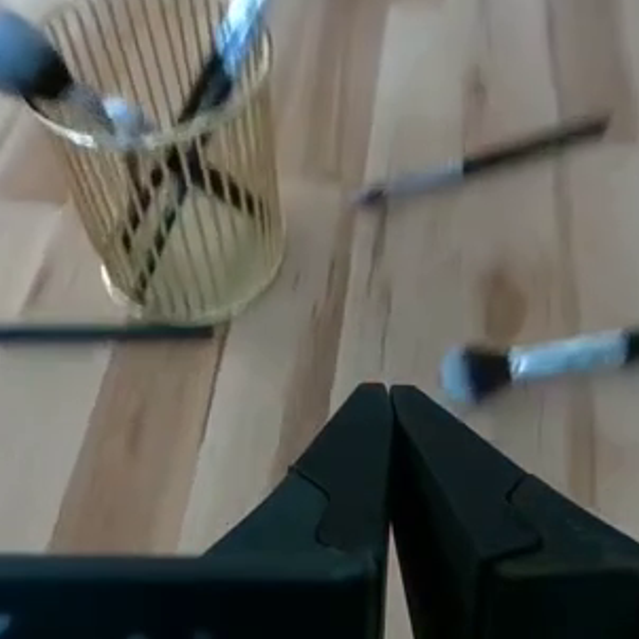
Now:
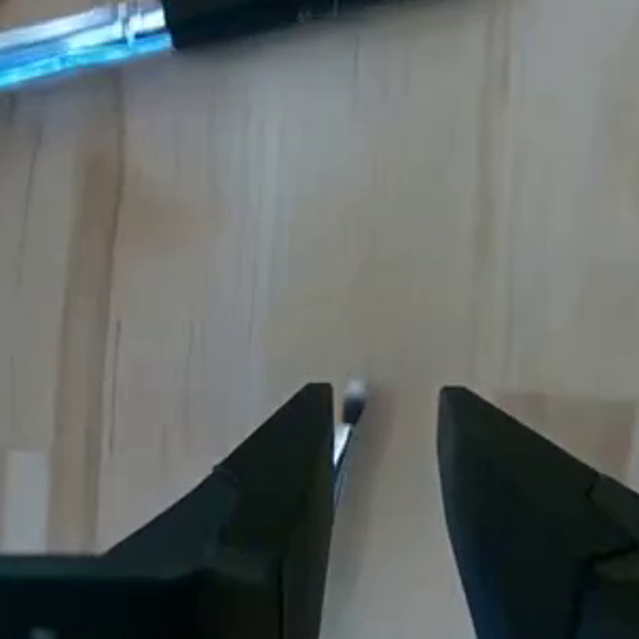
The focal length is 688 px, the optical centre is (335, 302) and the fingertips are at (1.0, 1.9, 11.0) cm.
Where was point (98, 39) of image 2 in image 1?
[583, 353]
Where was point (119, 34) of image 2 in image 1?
[595, 352]
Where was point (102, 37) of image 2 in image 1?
[586, 352]
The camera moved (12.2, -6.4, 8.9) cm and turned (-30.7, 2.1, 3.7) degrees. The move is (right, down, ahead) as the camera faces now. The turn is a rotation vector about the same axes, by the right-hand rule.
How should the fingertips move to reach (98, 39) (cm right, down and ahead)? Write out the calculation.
Match in image 1: (583, 353)
Lens distortion: small
Without the rotation = (583, 353) rotated by (30.7, -2.1, -3.7) degrees = (572, -57)
Shift in x = 572 − 98 = 474 px
Pixels from centre = 572 − 335 = 237 px
Depth = (focal length × move right − pixels from centre × move ahead) ÷ shift = (688 × 12.2 − 237 × 8.9) ÷ 474 = (8393.6 − 2109.3) ÷ 474 = 6284.3 ÷ 474 = 13.3 cm
Right of the camera = (x − centre x) × depth ÷ focal length = (98 − 335) × 13.3 ÷ 688 = -4.6 cm
Down from the camera = (y − centre y) × depth ÷ focal length = (39 − 302) × 13.3 ÷ 688 = -5.1 cm
Offset = (right, down, depth) − fingertips = (-4.6, -5.1, 13.3) − (1.0, 1.9, 11.0) = (-5.6, -7.0, 2.3) cm
Between the fingers? no
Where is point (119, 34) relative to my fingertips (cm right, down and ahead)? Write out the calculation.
Match in image 1: (595, 352)
Lens distortion: small
Without the rotation = (595, 352) rotated by (30.7, -2.1, -3.7) degrees = (586, -59)
Shift in x = 586 − 119 = 467 px
Pixels from centre = 586 − 335 = 251 px
Depth = (focal length × move right − pixels from centre × move ahead) ÷ shift = (688 × 12.2 − 251 × 8.9) ÷ 467 = (8393.6 − 2233.9) ÷ 467 = 6159.7 ÷ 467 = 13.2 cm
Right of the camera = (x − centre x) × depth ÷ focal length = (119 − 335) × 13.2 ÷ 688 = -4.1 cm
Down from the camera = (y − centre y) × depth ÷ focal length = (34 − 302) × 13.2 ÷ 688 = -5.1 cm
Offset = (right, down, depth) − fingertips = (-4.1, -5.1, 13.2) − (1.0, 1.9, 11.0) = (-5.1, -7.0, 2.2) cm
Between the fingers? no
